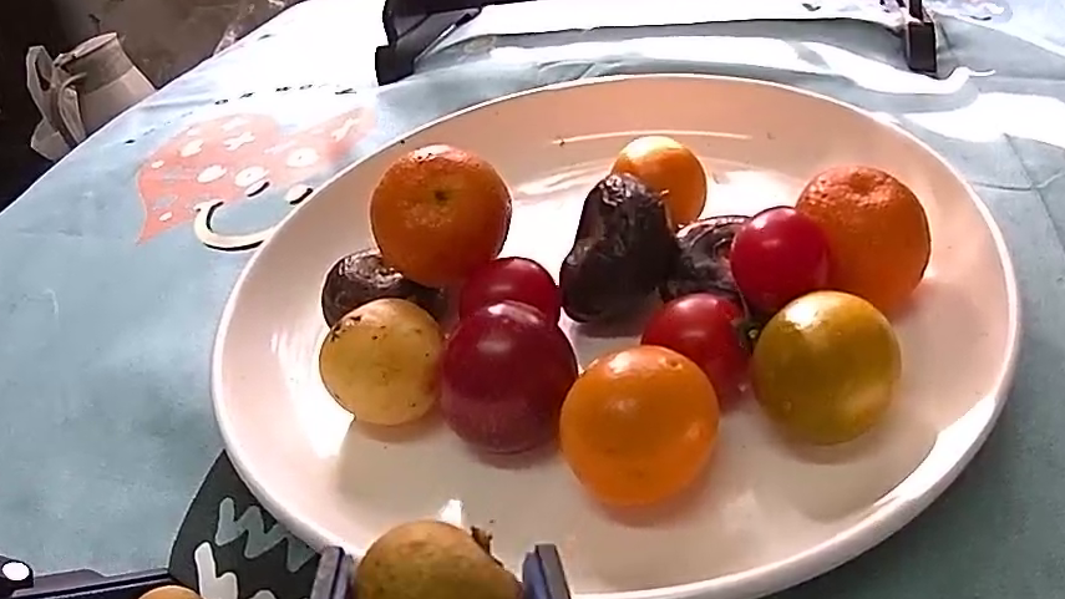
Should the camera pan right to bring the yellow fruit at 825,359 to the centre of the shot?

Yes.

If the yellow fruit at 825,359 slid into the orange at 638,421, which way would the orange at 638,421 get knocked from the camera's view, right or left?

Left.

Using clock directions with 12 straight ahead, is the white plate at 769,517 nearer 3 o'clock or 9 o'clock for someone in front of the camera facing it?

9 o'clock.

